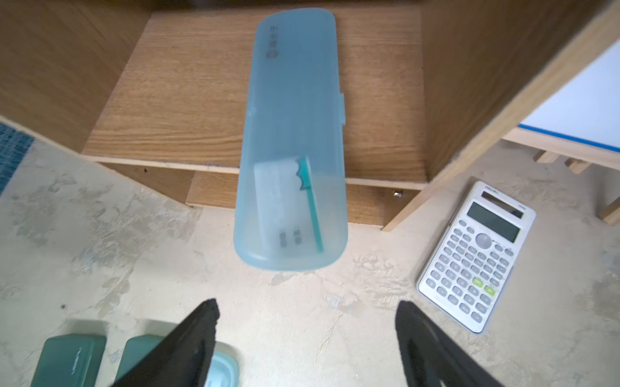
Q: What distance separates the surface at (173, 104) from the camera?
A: 20.9 cm
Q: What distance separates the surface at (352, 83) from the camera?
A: 19.2 cm
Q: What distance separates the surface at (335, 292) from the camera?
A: 29.9 cm
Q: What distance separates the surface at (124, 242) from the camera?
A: 36.3 cm
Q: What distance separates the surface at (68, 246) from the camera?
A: 37.4 cm
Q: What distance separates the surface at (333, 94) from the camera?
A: 17.0 cm
